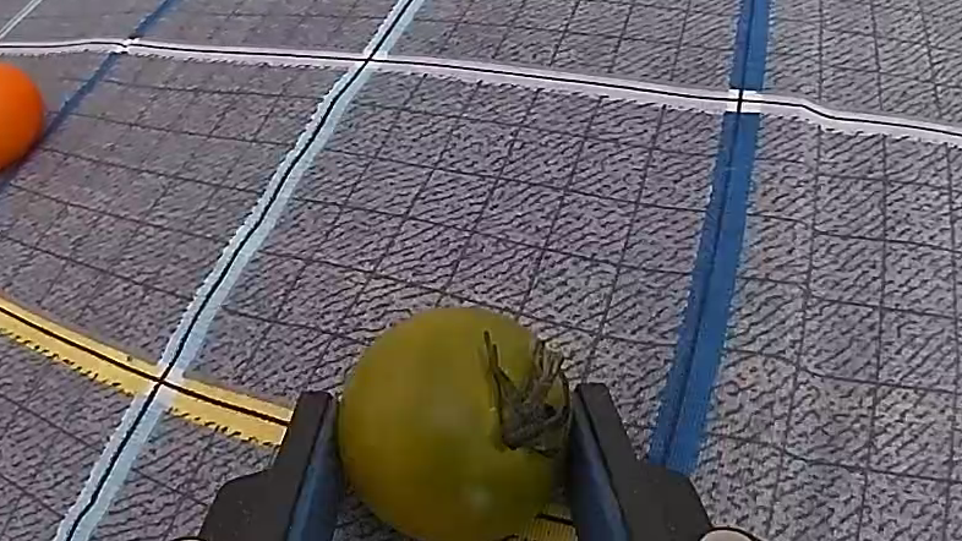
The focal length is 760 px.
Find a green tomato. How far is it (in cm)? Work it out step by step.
Pixel: (442, 430)
Endpoints: (336, 418), (566, 436)
Size in the image = sqrt((566 - 336)**2 + (436 - 418)**2) = 231 px
Real size ~ 3.4 cm
Distance = focal length * real size / size in the image = 760 * 3.4 / 231 = 11.2 cm
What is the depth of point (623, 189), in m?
0.165
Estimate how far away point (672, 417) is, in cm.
12.6
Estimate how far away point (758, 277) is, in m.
0.142
